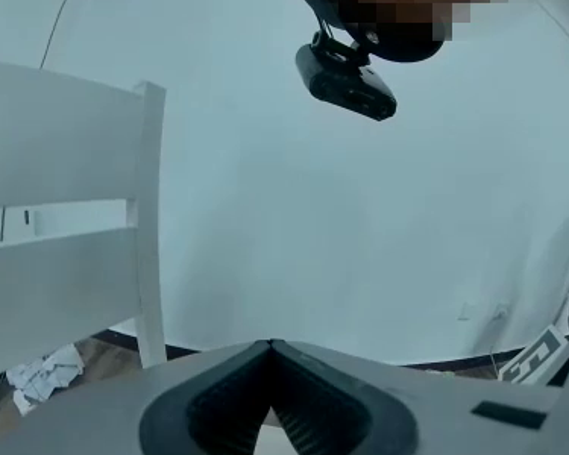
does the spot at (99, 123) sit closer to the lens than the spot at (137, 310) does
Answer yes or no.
yes
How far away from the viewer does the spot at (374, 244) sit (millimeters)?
about 729 millimeters
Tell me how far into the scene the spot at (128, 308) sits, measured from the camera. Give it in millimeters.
about 195 millimeters
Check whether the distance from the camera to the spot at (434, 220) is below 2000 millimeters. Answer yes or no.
yes
